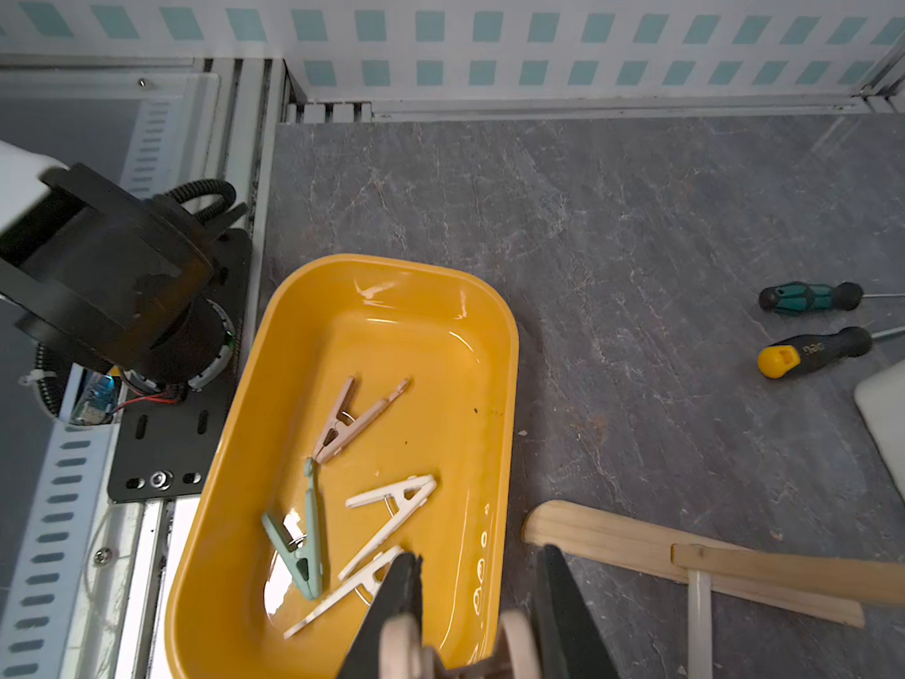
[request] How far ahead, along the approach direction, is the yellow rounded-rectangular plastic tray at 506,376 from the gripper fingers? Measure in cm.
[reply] Estimated 18.2 cm.
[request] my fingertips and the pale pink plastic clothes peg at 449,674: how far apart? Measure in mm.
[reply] Distance is 17 mm.
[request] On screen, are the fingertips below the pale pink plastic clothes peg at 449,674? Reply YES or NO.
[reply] NO.
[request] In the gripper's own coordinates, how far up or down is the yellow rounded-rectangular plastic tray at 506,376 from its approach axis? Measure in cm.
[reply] Go 6.1 cm down.
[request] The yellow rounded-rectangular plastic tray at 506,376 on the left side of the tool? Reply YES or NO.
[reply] NO.
